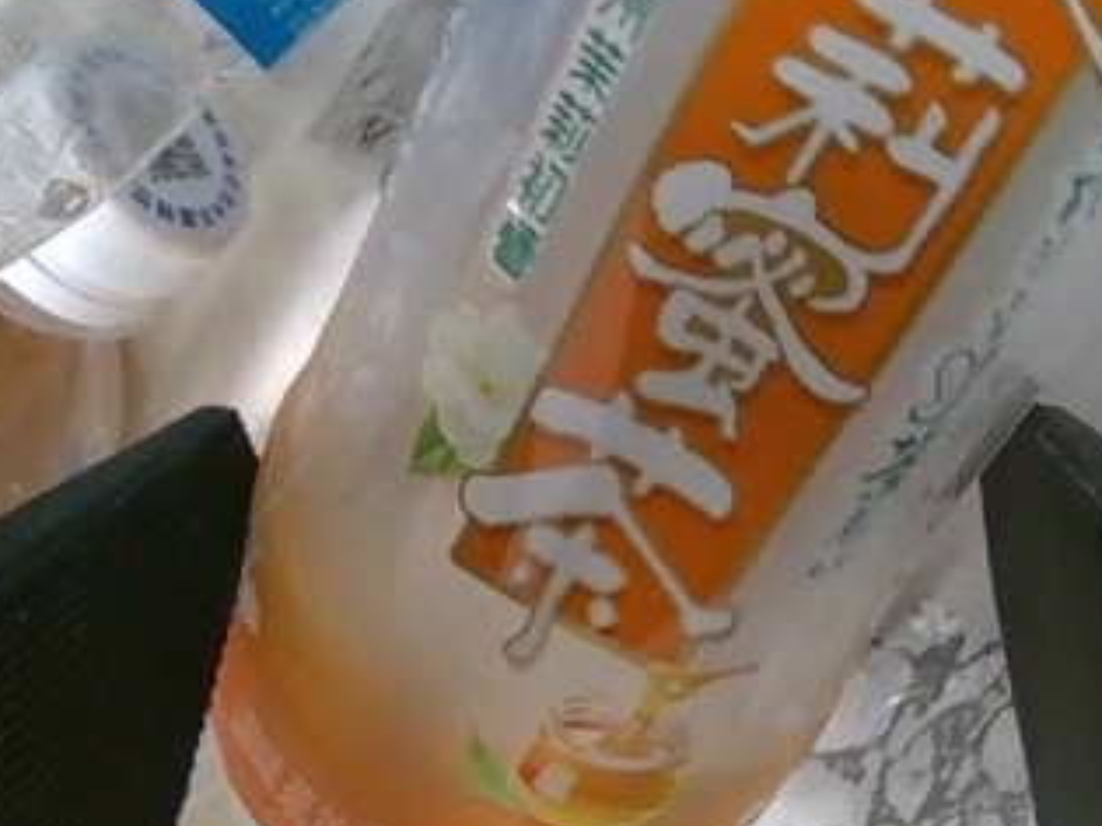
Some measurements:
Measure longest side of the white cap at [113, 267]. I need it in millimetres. 28
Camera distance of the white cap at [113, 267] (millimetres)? 165
